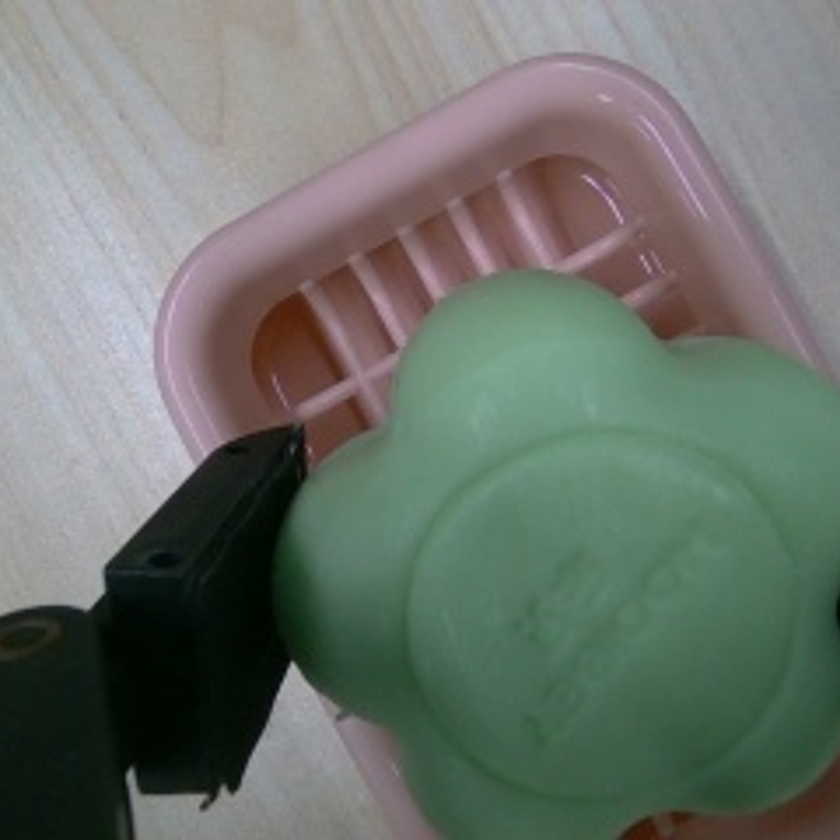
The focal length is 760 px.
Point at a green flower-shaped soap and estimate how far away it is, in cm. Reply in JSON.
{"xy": [575, 579], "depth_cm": 7.0}
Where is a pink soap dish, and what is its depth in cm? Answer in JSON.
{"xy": [435, 169], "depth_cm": 10.8}
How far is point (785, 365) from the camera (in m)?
0.079
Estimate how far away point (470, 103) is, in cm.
10.7
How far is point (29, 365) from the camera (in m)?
0.144
